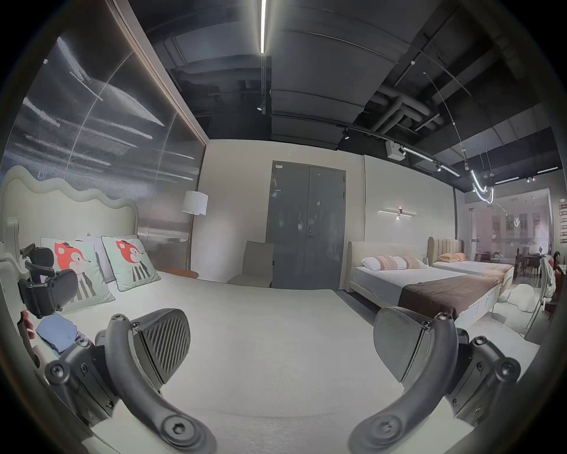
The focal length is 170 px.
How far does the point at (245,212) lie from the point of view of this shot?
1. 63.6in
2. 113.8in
2.
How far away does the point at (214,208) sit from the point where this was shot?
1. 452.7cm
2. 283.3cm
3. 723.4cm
2.
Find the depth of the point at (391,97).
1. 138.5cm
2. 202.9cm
2.
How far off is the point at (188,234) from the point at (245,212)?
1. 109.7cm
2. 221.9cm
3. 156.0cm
1.
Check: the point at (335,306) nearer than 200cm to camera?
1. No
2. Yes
2.
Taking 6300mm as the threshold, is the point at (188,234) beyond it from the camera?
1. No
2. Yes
1.
